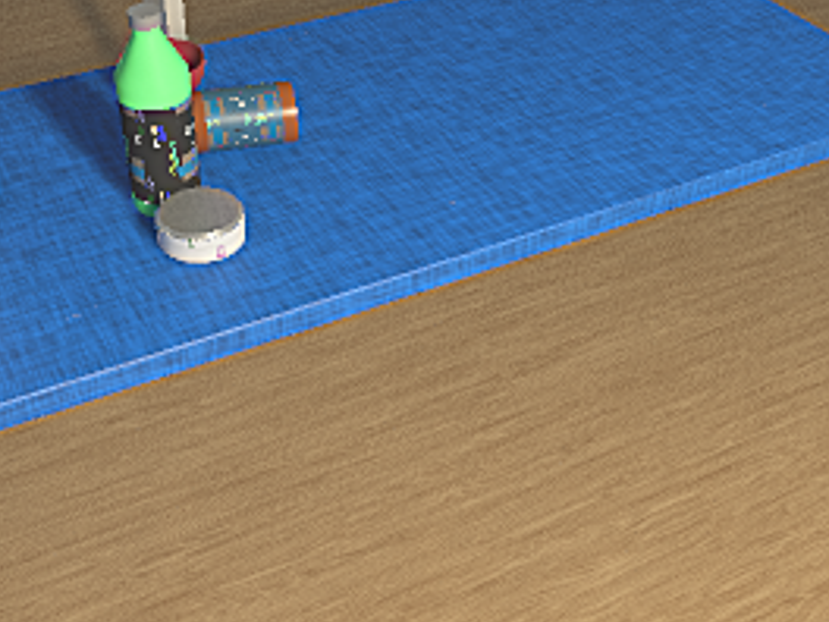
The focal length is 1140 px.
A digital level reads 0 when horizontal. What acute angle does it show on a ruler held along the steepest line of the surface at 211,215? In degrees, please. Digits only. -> 2
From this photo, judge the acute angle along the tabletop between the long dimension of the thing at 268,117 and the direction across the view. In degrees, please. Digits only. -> 15
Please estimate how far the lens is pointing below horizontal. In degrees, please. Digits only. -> 41
